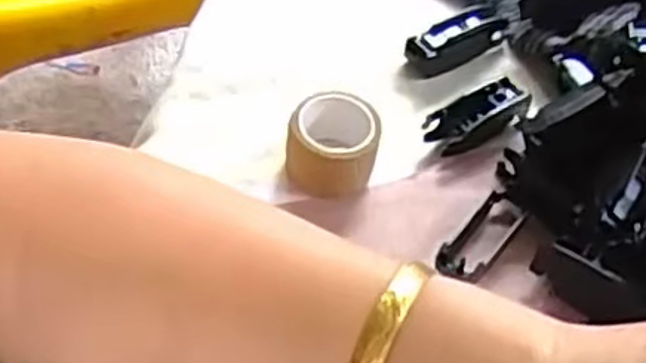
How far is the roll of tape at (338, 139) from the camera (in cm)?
35.2
